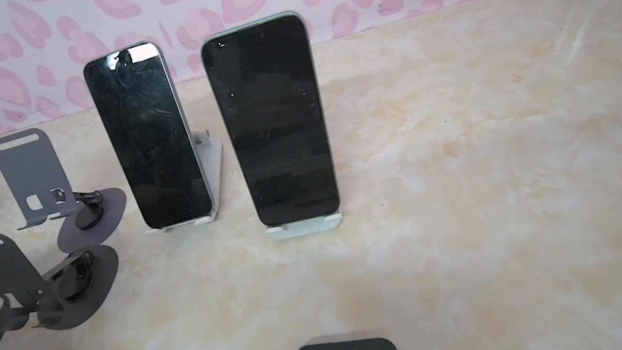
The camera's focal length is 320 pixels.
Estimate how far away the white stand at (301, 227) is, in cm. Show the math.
Real size ≈ 6.3 cm
Edge pixels: (270, 235), (341, 218)
Size in the image = sqrt((341 - 270)^2 + (235 - 218)^2) = 73 px
Distance from the camera = focal length * real size / size in the image = 320 * 6.3 / 73 = 27.6 cm
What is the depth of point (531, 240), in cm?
23.3
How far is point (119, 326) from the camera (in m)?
0.281
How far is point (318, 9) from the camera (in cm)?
47.3
